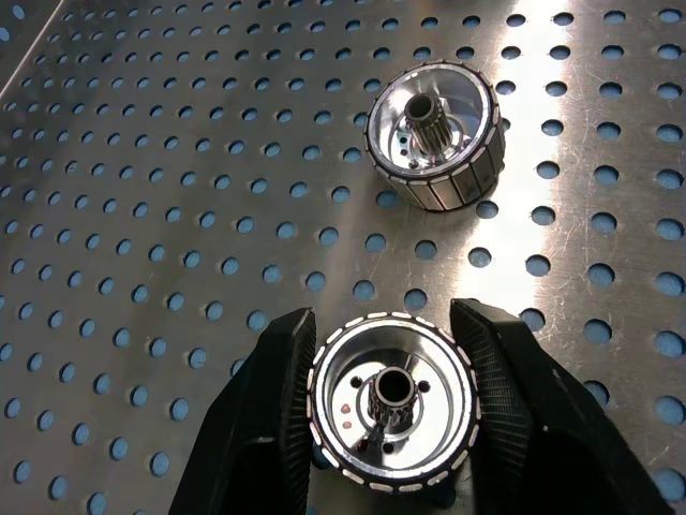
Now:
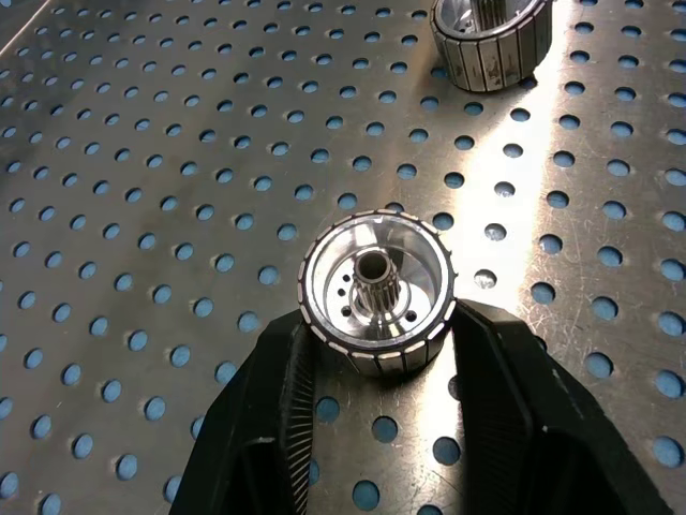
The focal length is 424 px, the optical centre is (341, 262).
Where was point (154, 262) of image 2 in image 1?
[217, 164]
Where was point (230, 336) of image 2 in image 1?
[288, 207]
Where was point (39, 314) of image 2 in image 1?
[131, 216]
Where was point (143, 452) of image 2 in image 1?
[230, 299]
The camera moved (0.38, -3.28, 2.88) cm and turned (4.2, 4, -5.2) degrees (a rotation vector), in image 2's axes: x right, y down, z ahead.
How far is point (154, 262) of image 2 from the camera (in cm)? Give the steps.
Same point in image 1: (217, 164)
Lens distortion: small
Corrected for the turn = (217, 164) rotated by (-4.2, -4, 5.2) degrees = (195, 182)
Parallax in y = 182 - 262 = -80 px
Pixels from centre = 182 - 262 = -80 px
Depth = (focal length × move down - pixels from centre × move ahead) / parallax = (424 × (-3.28) - (-80) × 2.88) / (-80) = (-1390.72 - (-230.4)) / (-80) = -1160.32 / (-80) = 14.5 cm
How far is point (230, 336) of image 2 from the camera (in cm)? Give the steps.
Same point in image 1: (288, 207)
Lens distortion: small
Corrected for the turn = (288, 207) rotated by (-4.2, -4, 5.2) degrees = (262, 232)
Parallax in y = 232 - 336 = -104 px
Pixels from centre = 232 - 262 = -30 px
Depth = (focal length × move down - pixels from centre × move ahead) / parallax = (424 × (-3.28) - (-30) × 2.88) / (-104) = (-1390.72 - (-86.4)) / (-104) = -1304.32 / (-104) = 12.5 cm
